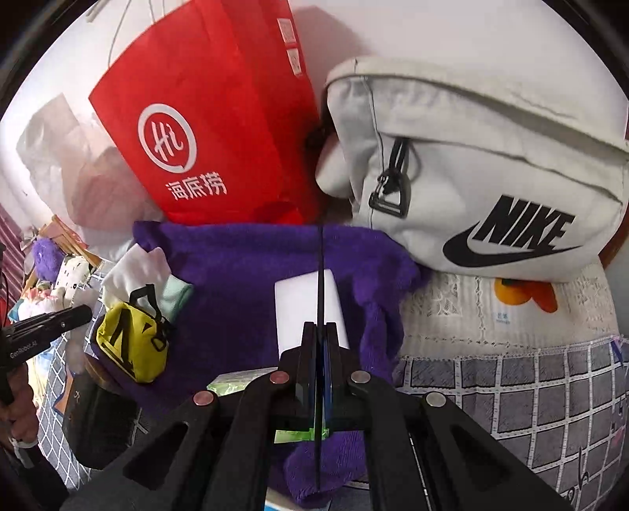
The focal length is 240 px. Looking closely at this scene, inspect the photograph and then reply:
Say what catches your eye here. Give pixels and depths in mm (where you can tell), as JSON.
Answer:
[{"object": "yellow pouch", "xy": [132, 346], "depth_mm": 184}, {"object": "white sponge block", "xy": [299, 311], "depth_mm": 179}, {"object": "grey Nike bag", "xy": [491, 169], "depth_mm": 123}, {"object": "dark book", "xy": [94, 413]}, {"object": "purple towel", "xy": [244, 267], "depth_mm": 256}, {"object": "thin black strap", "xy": [321, 275]}]

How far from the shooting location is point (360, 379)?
3.00 inches

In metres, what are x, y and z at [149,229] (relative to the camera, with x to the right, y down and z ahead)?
(-0.248, -0.055, 0.288)

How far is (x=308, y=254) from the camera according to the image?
0.234 meters

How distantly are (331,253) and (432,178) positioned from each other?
10.9 centimetres

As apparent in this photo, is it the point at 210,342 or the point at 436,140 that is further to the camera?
the point at 210,342

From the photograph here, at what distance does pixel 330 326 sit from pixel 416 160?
0.128m

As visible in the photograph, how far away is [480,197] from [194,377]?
283 millimetres

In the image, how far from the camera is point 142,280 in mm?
239

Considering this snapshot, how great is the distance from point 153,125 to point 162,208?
0.148 meters

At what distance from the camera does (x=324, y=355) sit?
0.095 meters

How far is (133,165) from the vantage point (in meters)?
0.222

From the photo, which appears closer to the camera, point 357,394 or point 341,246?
point 357,394

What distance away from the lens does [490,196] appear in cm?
13.3

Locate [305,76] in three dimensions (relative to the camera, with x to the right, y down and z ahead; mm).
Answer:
(-15, -198, 193)

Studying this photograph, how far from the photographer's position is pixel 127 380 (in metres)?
0.170

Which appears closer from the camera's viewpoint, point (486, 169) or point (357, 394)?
point (357, 394)

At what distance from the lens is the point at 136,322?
8.00 inches
